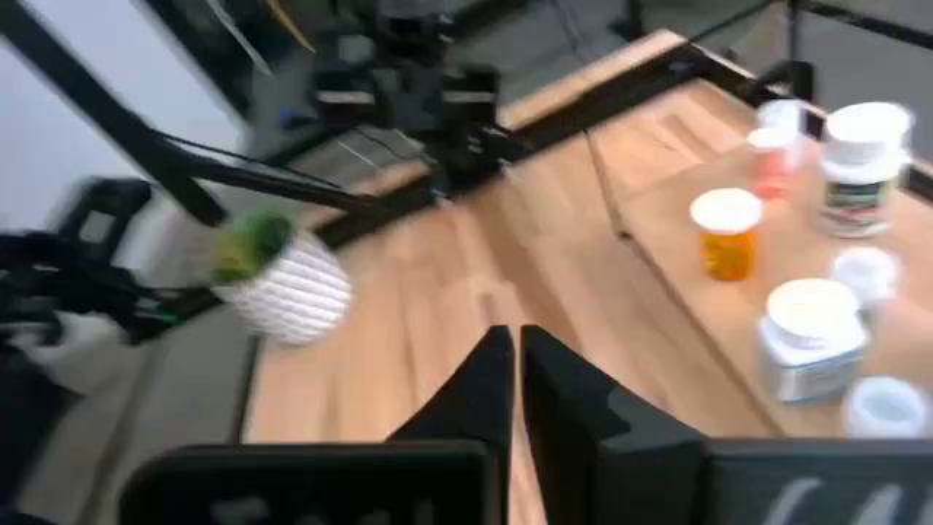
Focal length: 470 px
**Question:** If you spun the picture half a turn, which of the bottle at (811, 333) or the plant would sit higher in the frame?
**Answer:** the bottle

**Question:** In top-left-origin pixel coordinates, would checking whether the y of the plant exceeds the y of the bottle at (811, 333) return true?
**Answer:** no

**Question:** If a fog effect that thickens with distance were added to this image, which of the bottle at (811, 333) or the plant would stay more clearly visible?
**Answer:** the bottle

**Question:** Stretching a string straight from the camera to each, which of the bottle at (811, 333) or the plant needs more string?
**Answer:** the plant

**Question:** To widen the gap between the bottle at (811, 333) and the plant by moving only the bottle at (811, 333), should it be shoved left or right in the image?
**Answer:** right

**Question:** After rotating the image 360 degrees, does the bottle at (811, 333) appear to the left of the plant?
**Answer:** no

